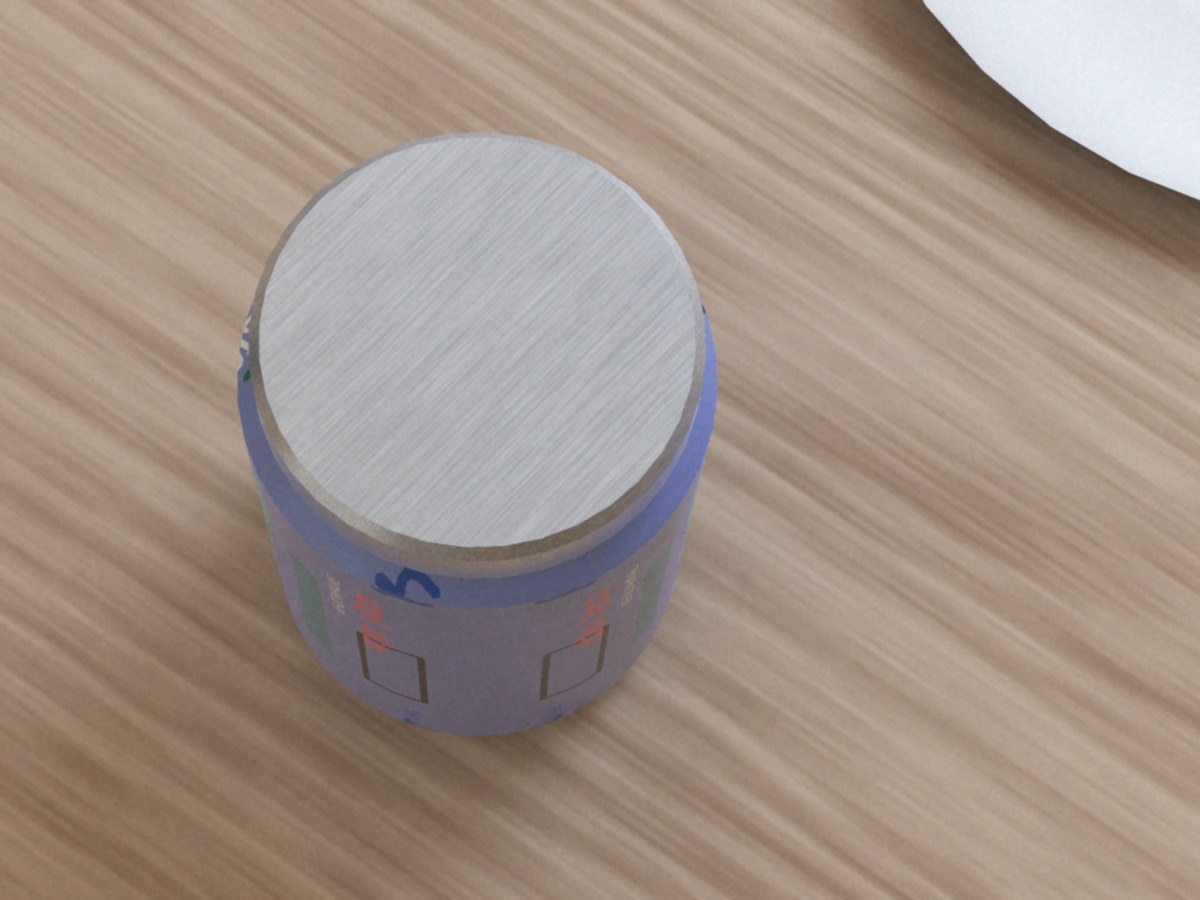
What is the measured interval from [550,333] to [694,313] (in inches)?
1.01

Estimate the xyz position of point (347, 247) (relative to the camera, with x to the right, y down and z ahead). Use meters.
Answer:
(-0.044, -0.036, 0.482)

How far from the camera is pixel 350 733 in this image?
589 millimetres

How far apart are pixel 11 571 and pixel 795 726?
173mm

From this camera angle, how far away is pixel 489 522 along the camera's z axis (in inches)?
18.41

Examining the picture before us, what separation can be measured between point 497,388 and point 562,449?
1.6cm

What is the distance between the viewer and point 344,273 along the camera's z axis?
48.1 centimetres

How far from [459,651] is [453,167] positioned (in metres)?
0.09

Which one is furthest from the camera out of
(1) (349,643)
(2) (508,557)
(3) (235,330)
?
(3) (235,330)

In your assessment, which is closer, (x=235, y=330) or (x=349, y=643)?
(x=349, y=643)

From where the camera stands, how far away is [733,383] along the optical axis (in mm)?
618

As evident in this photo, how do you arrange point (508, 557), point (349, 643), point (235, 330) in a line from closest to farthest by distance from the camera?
1. point (508, 557)
2. point (349, 643)
3. point (235, 330)

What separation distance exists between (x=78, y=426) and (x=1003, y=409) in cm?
20.6

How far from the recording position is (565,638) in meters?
0.52

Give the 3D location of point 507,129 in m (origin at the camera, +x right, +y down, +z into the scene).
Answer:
(-0.021, -0.074, 0.635)

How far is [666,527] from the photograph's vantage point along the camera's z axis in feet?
1.63

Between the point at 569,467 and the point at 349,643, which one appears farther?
the point at 349,643

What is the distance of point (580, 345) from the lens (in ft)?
1.57

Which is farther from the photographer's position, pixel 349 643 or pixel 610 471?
pixel 349 643

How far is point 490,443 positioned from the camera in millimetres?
472

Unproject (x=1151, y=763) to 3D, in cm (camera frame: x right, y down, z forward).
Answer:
(11.9, 6.8, 59.4)

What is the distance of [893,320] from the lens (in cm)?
62.4

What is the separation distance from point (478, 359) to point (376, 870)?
0.490 ft
